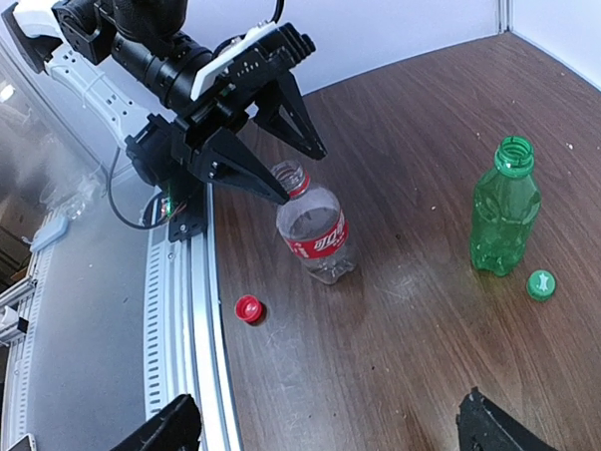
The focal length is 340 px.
Someone ordered these by distance from the lens, farthest first: the red cap at pixel column 249, row 309, then the bottle at pixel column 505, row 194. Is that wrong or correct?
A: correct
B: wrong
A

In a depth map from this camera where larger values mean farther, would the red cap at pixel column 249, row 309 have a smaller value than the bottle at pixel column 505, row 194?
A: no
B: yes
A

Making a two-panel strip of the red cap at pixel column 249, row 309 and the bottle at pixel column 505, row 194 arranged as they are in the photo, which panel goes on the left, the red cap at pixel column 249, row 309 or the bottle at pixel column 505, row 194?
A: the red cap
B: the bottle
A

Reading this photo right to left, which comes first, the red cap at pixel column 249, row 309 or the bottle at pixel column 505, row 194?
A: the bottle
B: the red cap
A

Suppose the lens faces north horizontally: is the small green cap at pixel column 541, row 284 more to the west or east of the image centre?
A: west
B: east
B

